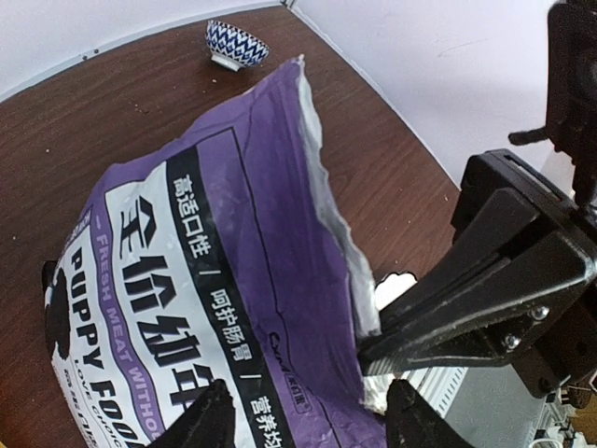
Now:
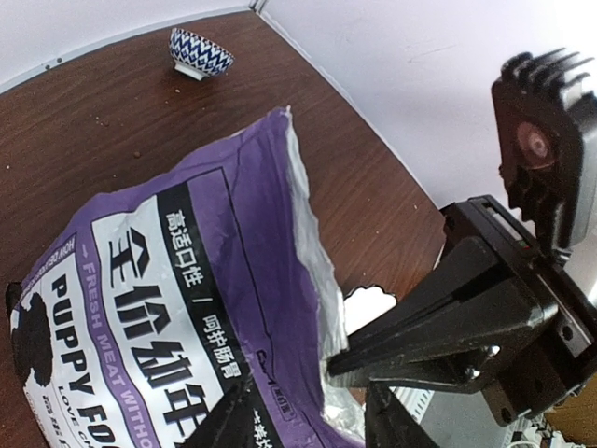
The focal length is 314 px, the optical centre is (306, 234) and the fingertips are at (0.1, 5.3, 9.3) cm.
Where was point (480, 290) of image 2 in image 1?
[528, 245]
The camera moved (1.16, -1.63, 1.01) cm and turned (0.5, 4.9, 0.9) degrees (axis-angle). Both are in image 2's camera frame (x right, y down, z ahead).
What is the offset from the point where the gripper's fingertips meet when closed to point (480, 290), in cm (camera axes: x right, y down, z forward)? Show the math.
In image 1: (528, 245)
Lens distortion: too large to triangulate
Depth ≈ 10.9 cm
Right of the camera ≈ 6.8 cm
Down from the camera ≈ 2.2 cm
Offset = (right, down, depth) - fingertips = (6.8, 2.2, 10.9) - (0.1, 5.3, 9.3) = (6.7, -3.1, 1.6) cm
Would the fingertips close on that exact spot? no
